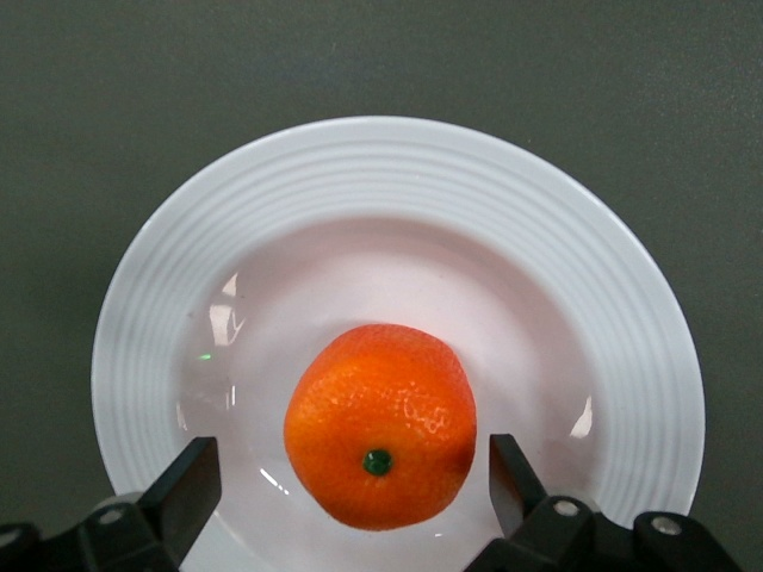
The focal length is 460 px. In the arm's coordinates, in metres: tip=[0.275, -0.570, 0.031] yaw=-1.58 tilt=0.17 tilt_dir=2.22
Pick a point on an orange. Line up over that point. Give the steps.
Orange: pixel (379, 428)
Spot straight below the gripper: (356, 465)
Error right in the picture ~ 0.012 m
Error up in the picture ~ 0.026 m
Picture right, in the arm's axes = (cos(yaw), sin(yaw)) = (cos(-1.58), sin(-1.58)) = (-0.009, -1.000)
Picture up, in the arm's axes = (-sin(yaw), cos(yaw)) = (1.000, -0.009)
Move = error right * picture right + error up * picture up = 0.012 * (-0.009, -1.000) + 0.026 * (1.000, -0.009) = (0.026, -0.012) m
Target = tip + move = (0.275, -0.570) + (0.026, -0.012) = (0.301, -0.582) m
Length of the move = sqrt(0.026**2 + (-0.012)**2) = 0.029 m
Lined up before moving (within 0.02 m)? 0.029 >= 0.02, so no
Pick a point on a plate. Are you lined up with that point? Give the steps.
Plate: pixel (392, 166)
Spot straight below the gripper: (356, 465)
Error right in the picture ~ 0.013 m
Error up in the picture ~ 0.103 m
Picture right, in the arm's axes = (cos(yaw), sin(yaw)) = (cos(-1.58), sin(-1.58)) = (-0.009, -1.000)
Picture up, in the arm's axes = (-sin(yaw), cos(yaw)) = (1.000, -0.009)
Move = error right * picture right + error up * picture up = 0.013 * (-0.009, -1.000) + 0.103 * (1.000, -0.009) = (0.103, -0.014) m
Target = tip + move = (0.275, -0.570) + (0.103, -0.014) = (0.378, -0.584) m
Length of the move = sqrt(0.103**2 + (-0.014)**2) = 0.104 m
Lined up (within 0.02 m)? 0.104 >= 0.02, so no
